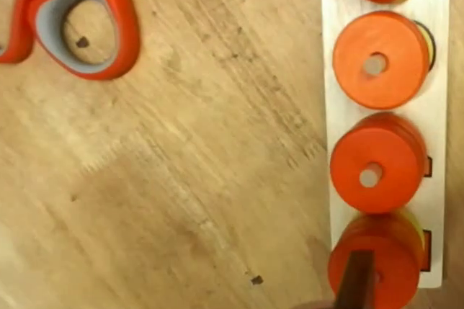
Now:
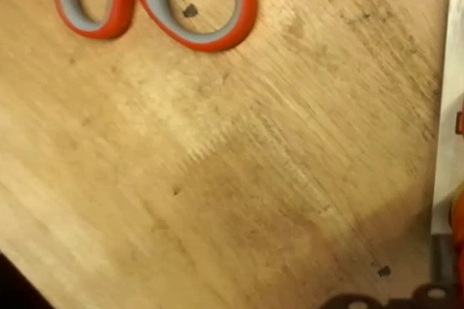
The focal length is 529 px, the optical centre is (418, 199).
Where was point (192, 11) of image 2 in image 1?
[84, 42]
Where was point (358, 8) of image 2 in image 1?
[227, 48]
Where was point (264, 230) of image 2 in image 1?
[150, 237]
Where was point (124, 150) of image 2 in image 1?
[28, 159]
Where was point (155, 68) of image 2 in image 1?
[53, 89]
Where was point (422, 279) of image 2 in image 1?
[290, 289]
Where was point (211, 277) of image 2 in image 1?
[106, 275]
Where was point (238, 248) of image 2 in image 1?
[128, 251]
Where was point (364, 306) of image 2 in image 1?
on the gripper
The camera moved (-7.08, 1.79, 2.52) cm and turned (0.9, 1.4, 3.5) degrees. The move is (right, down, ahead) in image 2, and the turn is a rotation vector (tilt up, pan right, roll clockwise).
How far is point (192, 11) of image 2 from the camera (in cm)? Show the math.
Same point in image 1: (84, 42)
Lens distortion: small
Without the rotation = (84, 42) rotated by (-0.9, -1.4, -3.5) degrees = (58, 70)
Shift in x = 58 − 192 = -134 px
Pixels from centre = 58 − 418 = -360 px
Depth = (focal length × move right − pixels from centre × move ahead) / shift = (529 × (-7.08) − (-360) × 2.52) / (-134) = (-3745.32 − (-907.2)) / (-134) = -2838.12 / (-134) = 21.2 cm
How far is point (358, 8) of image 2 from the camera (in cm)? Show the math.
Same point in image 1: (227, 48)
Lens distortion: small
Without the rotation = (227, 48) rotated by (-0.9, -1.4, -3.5) degrees = (204, 68)
Shift in x = 204 − 358 = -154 px
Pixels from centre = 204 − 418 = -214 px
Depth = (focal length × move right − pixels from centre × move ahead) / shift = (529 × (-7.08) − (-214) × 2.52) / (-154) = (-3745.32 − (-539.28)) / (-154) = -3206.04 / (-154) = 20.8 cm
